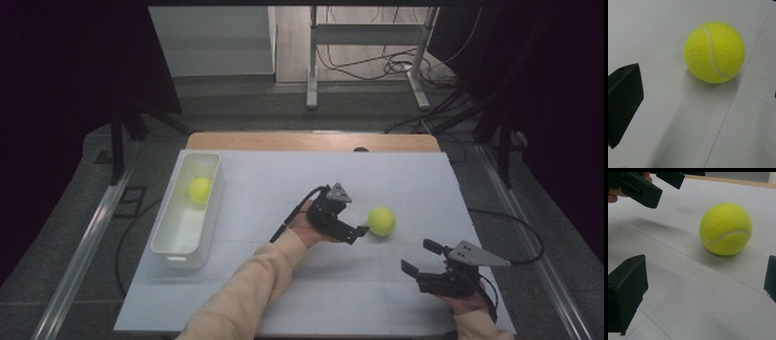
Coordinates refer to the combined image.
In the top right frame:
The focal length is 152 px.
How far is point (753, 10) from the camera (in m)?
0.29
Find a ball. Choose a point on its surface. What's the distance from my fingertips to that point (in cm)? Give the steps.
Where the fingertips would meet: pixel (706, 77), depth ≈ 10.8 cm
Ball: pixel (714, 52), depth ≈ 14.0 cm
Forward = object depth - fingertip depth = 14.0 - 10.8 = 3.2 cm
Right of the fingertips ≈ 0.9 cm
Down from the fingertips ≈ -2.4 cm
Distance = √(forward² + right² + down²) = √(3.2² + 0.9² + (-2.4)²) = 4.1 cm
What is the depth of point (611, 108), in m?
0.07
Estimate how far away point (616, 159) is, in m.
0.13
